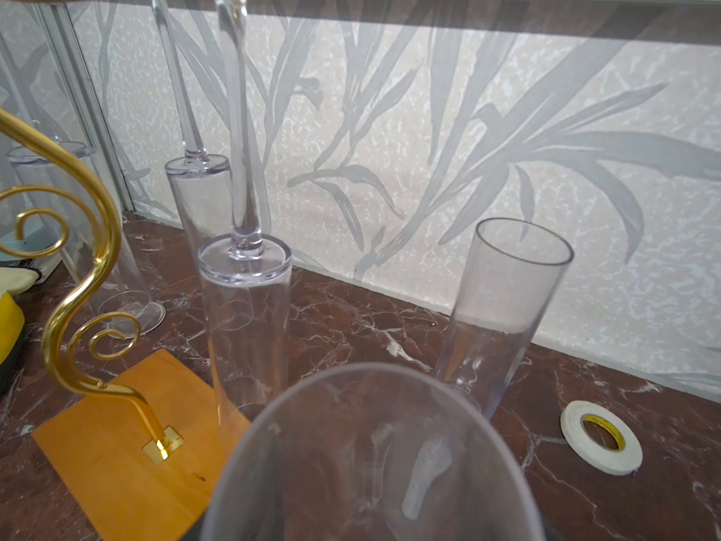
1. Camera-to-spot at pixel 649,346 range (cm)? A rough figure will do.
approximately 42 cm
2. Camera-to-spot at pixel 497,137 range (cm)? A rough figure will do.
approximately 38 cm
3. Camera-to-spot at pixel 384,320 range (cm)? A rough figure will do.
approximately 46 cm
